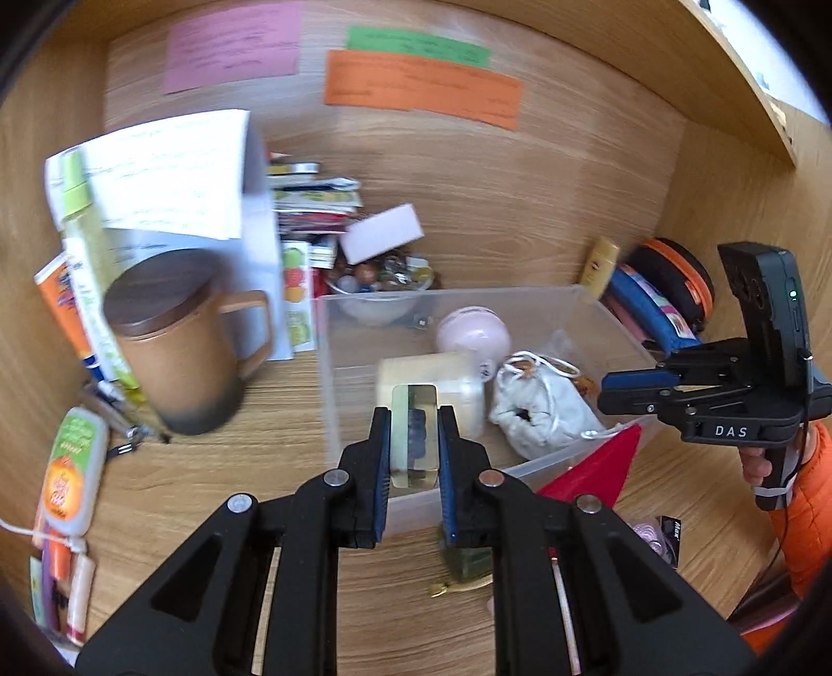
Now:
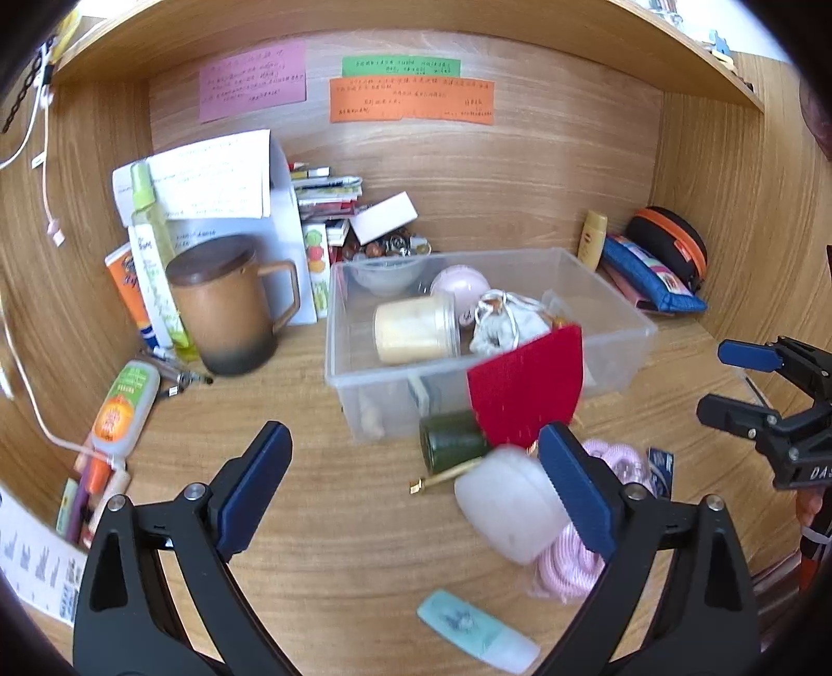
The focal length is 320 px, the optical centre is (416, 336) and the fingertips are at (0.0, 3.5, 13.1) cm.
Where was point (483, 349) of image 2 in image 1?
[507, 421]
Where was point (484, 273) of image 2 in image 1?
[501, 316]
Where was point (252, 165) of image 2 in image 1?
[219, 160]
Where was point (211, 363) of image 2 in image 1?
[167, 420]
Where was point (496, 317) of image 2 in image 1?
[526, 384]
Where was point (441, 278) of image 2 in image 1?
[453, 322]
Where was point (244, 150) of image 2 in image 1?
[210, 137]
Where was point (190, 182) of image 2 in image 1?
[134, 179]
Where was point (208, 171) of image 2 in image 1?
[157, 166]
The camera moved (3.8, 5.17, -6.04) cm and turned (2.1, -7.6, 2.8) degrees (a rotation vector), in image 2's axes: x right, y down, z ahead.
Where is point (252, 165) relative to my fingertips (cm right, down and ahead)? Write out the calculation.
Same point in image 1: (219, 160)
Lens distortion: too large to triangulate
Depth by eye ≈ 19.4 cm
Right of the camera ≈ -12.4 cm
Down from the camera ≈ -12.9 cm
Offset = (right, down, depth) - fingertips = (-12.4, -12.9, 19.4) - (0.0, 3.5, 13.1) = (-12.4, -16.4, 6.3) cm
Would the fingertips close on that exact spot? no
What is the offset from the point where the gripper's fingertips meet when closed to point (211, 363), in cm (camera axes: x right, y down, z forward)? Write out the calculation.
Same point in image 1: (167, 420)
Lens distortion: too large to triangulate
Depth by eye ≈ 26.0 cm
Right of the camera ≈ -19.5 cm
Down from the camera ≈ 2.6 cm
Offset = (right, down, depth) - fingertips = (-19.5, 2.6, 26.0) - (0.0, 3.5, 13.1) = (-19.5, -0.9, 12.9) cm
Would the fingertips close on that exact spot? no
